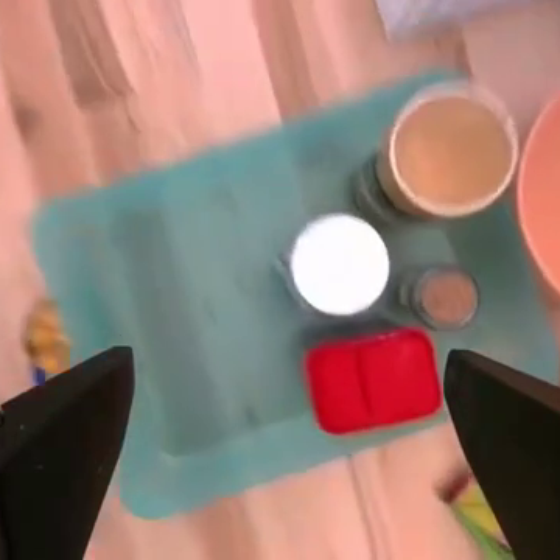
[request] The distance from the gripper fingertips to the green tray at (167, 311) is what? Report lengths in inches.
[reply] Close to 9.7 in.
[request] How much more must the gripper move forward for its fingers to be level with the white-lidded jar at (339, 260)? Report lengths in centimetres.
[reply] 12.7 cm forward.
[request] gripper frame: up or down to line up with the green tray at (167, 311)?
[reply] In the end effector's frame, the vertical direction toward the green tray at (167, 311) is down.
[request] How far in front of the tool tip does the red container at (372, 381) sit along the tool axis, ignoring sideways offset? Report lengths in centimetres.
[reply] Estimated 12.9 cm.
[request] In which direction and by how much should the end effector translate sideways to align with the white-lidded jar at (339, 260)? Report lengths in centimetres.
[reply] Roughly 3.2 cm right for the white-lidded jar at (339, 260).
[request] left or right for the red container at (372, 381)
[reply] Right for the red container at (372, 381).
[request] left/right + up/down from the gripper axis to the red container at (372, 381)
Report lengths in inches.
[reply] Aligning the claw with the red container at (372, 381) in the end effector's frame takes 2.1 in right and 3.2 in down.
